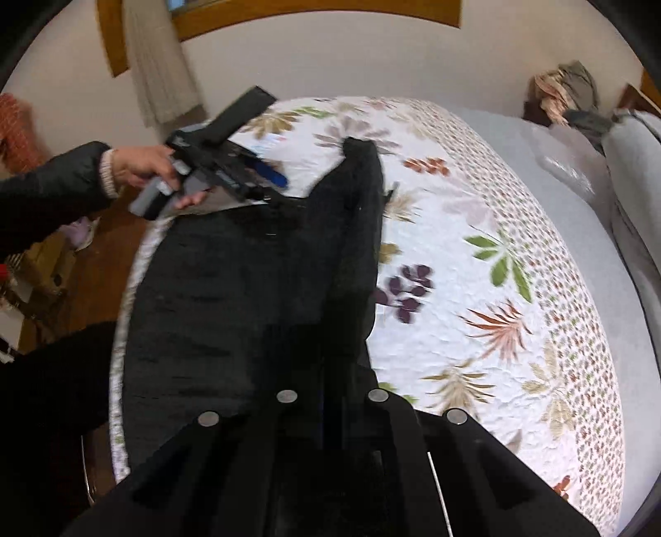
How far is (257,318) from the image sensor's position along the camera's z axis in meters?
0.252

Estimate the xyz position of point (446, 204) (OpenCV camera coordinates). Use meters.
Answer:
(0.183, -0.120, 0.353)

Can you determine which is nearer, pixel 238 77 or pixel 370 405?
pixel 370 405

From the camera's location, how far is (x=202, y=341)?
237 mm

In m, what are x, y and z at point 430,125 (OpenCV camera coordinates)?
(0.243, -0.374, 0.492)

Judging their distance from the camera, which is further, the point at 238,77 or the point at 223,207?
the point at 238,77

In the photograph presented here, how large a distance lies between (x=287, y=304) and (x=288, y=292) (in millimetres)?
13

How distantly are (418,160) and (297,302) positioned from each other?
0.352 metres

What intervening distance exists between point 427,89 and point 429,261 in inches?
52.70

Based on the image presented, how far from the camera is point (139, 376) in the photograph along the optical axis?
21.0cm

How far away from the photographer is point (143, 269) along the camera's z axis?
0.299 m

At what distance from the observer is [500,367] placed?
0.233m

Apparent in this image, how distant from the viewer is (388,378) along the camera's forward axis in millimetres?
231

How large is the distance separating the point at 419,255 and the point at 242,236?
225 mm

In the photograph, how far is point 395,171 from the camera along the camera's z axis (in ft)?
1.273

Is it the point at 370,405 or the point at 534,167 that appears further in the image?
the point at 534,167

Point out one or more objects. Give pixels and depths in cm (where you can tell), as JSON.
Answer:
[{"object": "curtain", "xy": [161, 62]}, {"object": "floral quilt", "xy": [475, 269], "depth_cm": 29.6}]

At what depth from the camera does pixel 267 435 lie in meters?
0.061
